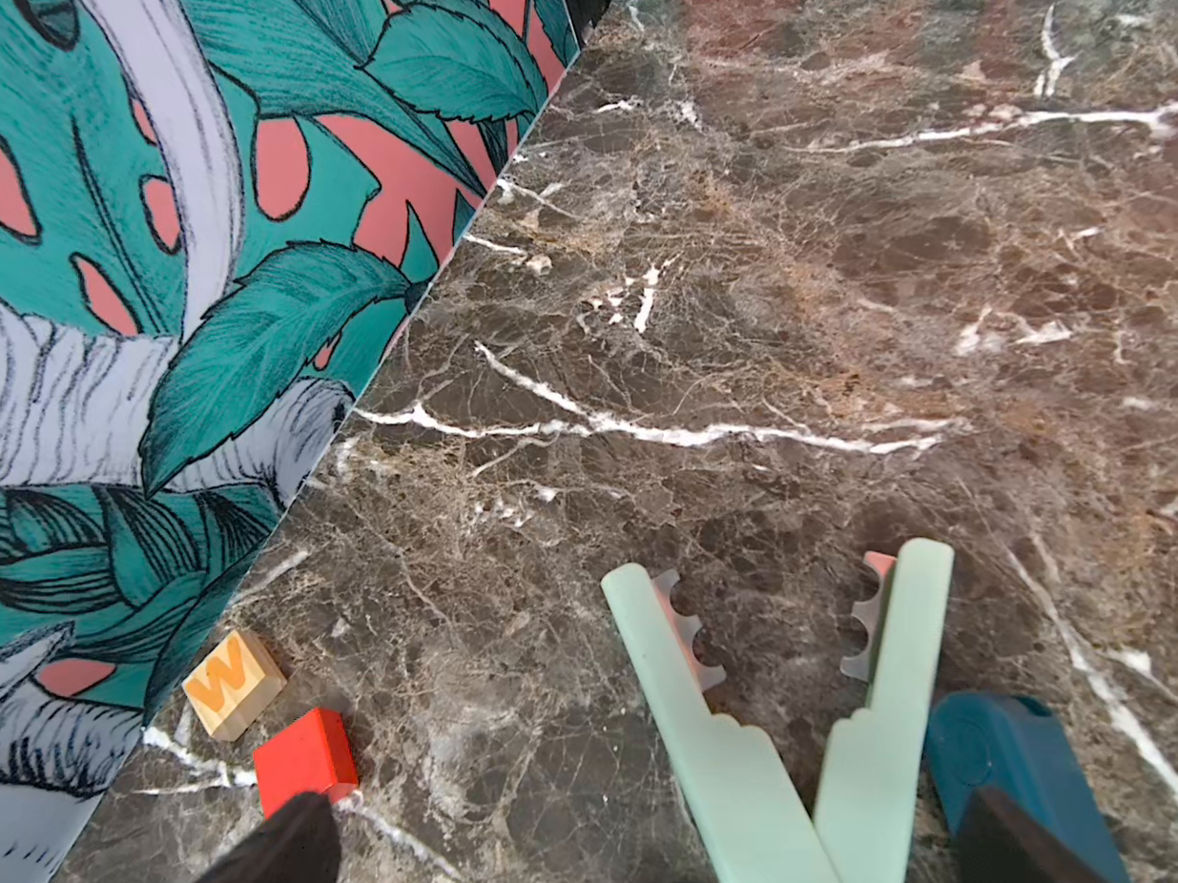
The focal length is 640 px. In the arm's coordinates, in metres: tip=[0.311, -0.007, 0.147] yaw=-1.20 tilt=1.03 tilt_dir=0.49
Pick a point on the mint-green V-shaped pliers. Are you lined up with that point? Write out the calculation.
Mint-green V-shaped pliers: at (733, 796)
Spot straight below the gripper: (715, 849)
Error right in the picture ≈ 0.006 m
Error up in the picture ≈ 0.013 m
Picture right, in the arm's axes = (cos(yaw), sin(yaw)) = (cos(-1.20), sin(-1.20)) = (0.362, -0.932)
Picture up, in the arm's axes = (-sin(yaw), cos(yaw)) = (0.932, 0.362)
Move = error right · picture right + error up · picture up = 0.006 · (0.362, -0.932) + 0.013 · (0.932, 0.362) = (0.014, -0.001) m
Goal = tip + move = (0.311, -0.007) + (0.014, -0.001) = (0.325, -0.008) m
Length of the move = √(0.014² + (-0.001)²) = 0.014 m
Lined up (within 0.02 m)? 0.014 < 0.02, so yes
